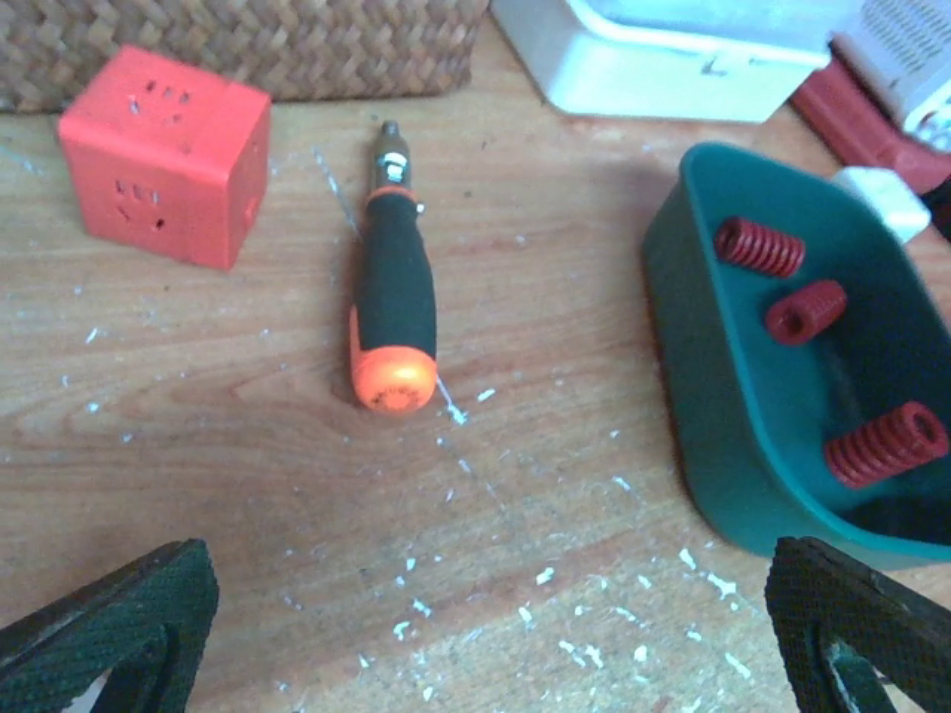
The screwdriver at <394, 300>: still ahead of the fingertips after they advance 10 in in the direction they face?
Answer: no
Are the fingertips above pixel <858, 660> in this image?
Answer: yes
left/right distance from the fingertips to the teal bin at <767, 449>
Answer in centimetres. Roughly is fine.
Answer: 11 cm to the right
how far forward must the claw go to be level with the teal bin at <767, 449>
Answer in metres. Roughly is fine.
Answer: ~0.12 m
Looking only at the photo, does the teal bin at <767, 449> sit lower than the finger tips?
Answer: no
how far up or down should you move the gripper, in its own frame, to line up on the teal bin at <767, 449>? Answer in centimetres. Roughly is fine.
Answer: 6 cm down
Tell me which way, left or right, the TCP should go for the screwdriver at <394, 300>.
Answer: left
